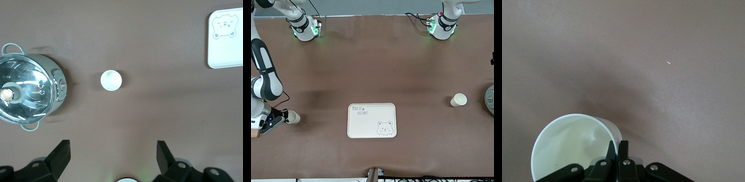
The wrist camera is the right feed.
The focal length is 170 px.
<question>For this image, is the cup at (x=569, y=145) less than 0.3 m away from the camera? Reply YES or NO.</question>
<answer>YES</answer>
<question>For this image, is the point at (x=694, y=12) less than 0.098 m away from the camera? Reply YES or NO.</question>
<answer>NO</answer>
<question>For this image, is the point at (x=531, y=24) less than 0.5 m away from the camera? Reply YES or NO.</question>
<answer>YES</answer>
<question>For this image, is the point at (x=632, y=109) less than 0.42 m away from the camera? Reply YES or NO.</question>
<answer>YES</answer>
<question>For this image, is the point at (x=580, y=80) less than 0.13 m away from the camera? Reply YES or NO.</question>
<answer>NO</answer>
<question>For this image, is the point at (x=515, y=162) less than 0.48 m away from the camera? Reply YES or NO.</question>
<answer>YES</answer>
